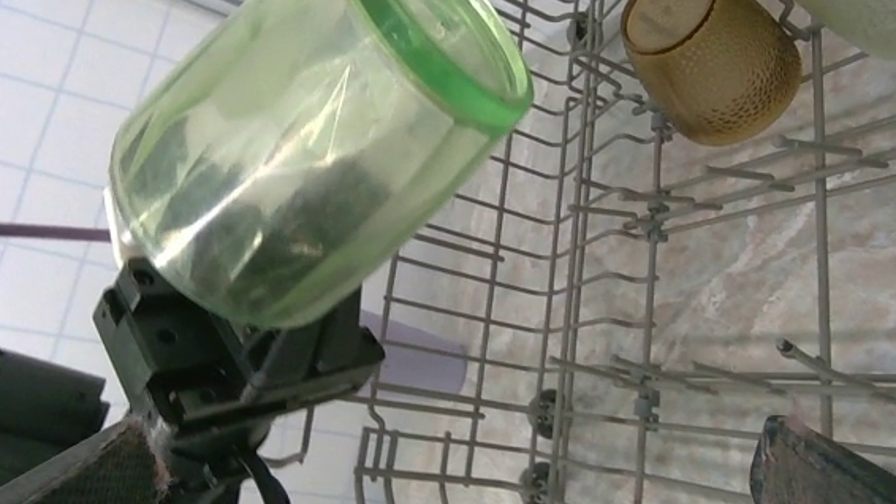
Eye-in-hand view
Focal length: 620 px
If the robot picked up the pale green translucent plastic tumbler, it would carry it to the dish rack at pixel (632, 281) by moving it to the right in the frame.
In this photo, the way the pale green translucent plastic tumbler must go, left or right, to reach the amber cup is right.
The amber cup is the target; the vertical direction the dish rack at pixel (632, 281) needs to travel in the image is up.
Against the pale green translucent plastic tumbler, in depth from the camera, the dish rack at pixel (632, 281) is farther.
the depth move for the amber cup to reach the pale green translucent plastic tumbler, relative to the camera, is closer
